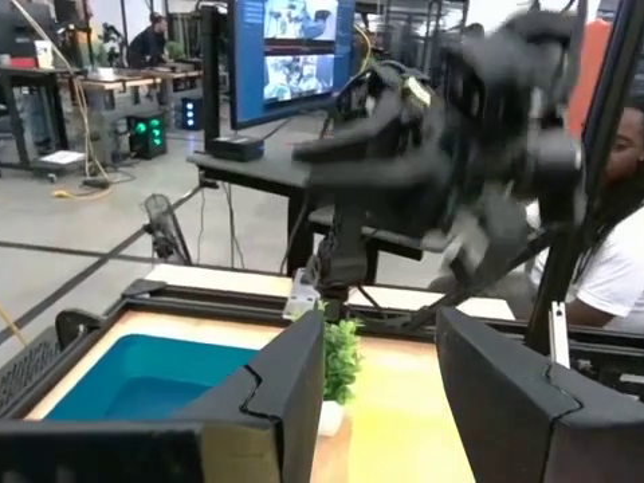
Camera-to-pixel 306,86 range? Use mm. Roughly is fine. about 1392mm
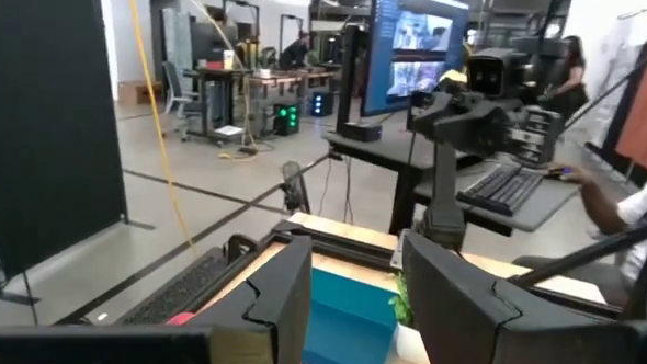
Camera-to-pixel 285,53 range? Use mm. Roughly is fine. about 5381mm
